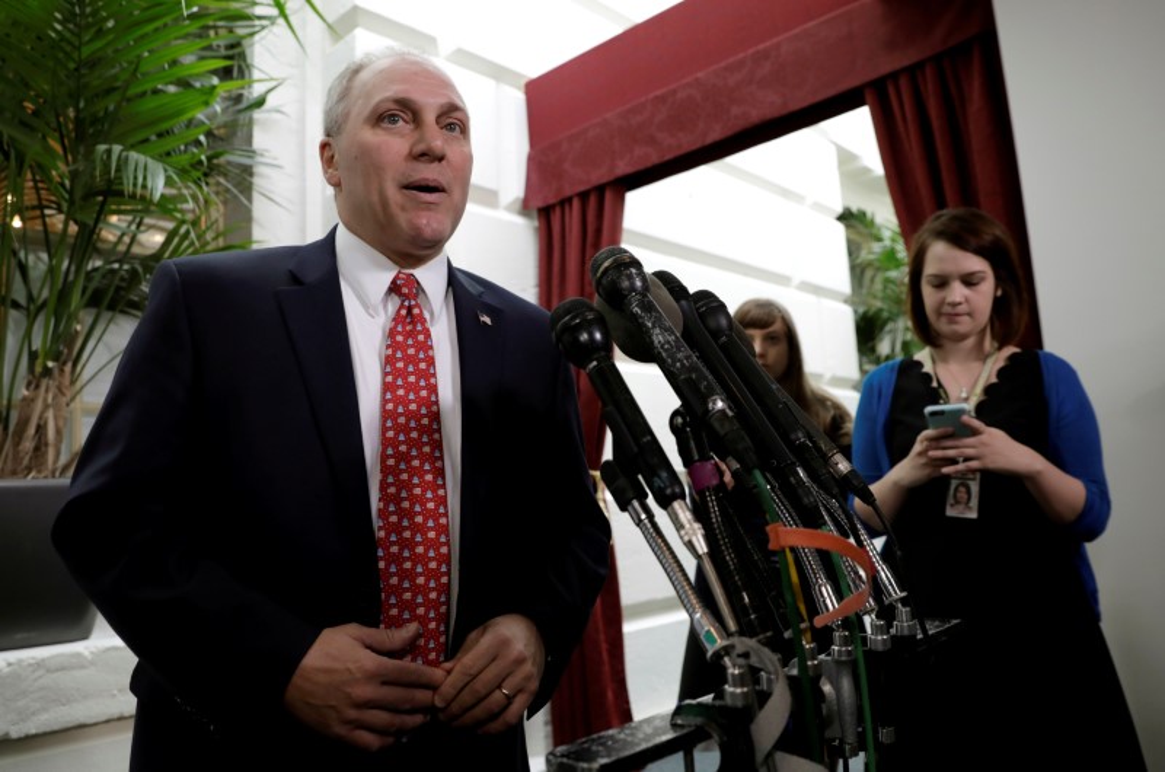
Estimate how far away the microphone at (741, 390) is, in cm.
67.4
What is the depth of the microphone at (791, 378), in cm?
71.7
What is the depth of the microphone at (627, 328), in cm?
70.8
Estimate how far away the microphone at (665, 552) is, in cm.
55.3
